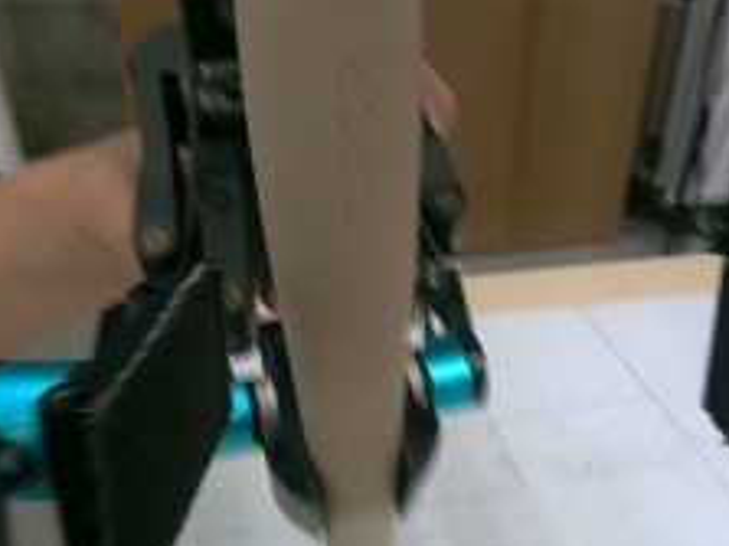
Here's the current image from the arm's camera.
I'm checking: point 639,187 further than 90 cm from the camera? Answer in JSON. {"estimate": true}
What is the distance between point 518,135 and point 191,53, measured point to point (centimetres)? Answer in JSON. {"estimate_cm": 183.4}
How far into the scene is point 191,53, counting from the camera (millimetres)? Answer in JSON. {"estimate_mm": 184}
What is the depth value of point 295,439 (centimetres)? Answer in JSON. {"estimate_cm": 13.1}
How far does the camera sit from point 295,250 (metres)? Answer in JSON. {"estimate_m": 0.107}
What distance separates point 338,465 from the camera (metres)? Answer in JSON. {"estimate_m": 0.123}
